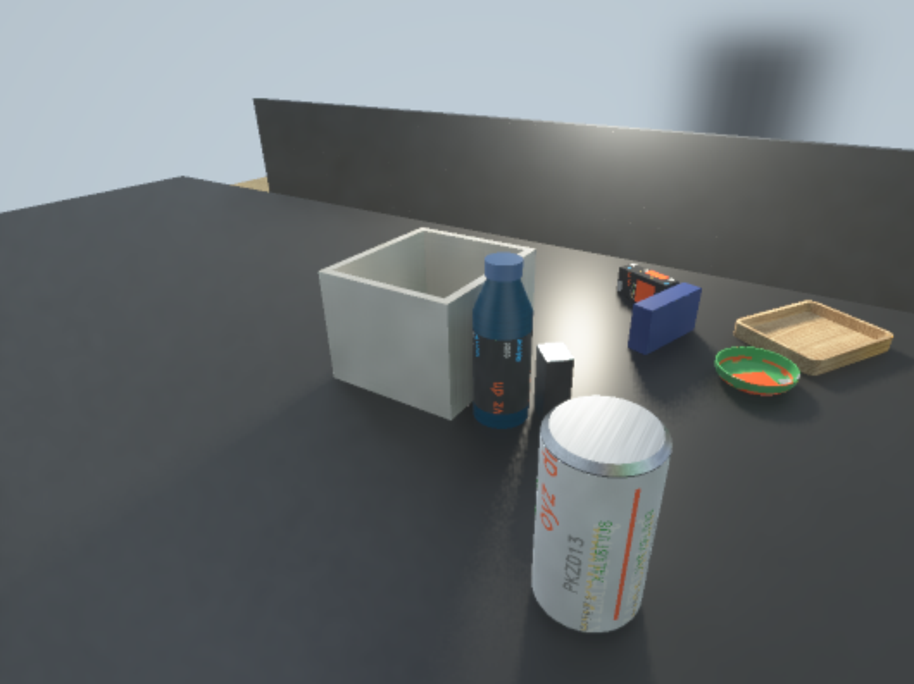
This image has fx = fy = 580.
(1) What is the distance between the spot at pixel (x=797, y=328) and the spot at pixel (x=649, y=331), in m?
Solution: 0.195
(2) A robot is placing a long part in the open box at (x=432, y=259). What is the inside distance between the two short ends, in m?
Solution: 0.138
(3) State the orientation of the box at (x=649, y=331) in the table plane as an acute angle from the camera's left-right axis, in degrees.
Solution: 38
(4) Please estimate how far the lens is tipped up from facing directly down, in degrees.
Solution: 62
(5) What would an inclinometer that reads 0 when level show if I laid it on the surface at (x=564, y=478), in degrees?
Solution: 90
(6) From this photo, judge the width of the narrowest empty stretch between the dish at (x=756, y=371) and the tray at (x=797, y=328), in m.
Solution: 0.018
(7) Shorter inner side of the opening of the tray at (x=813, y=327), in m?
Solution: 0.096
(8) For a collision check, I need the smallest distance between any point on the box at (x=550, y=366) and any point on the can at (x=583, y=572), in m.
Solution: 0.136
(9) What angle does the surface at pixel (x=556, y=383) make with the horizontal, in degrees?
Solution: 90
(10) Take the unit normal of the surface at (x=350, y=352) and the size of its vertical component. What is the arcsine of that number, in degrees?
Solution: 0
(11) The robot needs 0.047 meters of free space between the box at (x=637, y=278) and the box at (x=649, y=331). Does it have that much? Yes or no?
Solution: No
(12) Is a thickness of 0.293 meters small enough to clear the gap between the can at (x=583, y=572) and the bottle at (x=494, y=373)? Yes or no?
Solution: No
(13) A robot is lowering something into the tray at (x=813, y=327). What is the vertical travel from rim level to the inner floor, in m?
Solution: 0.013
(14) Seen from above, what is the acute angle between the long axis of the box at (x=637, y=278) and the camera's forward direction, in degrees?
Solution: 31
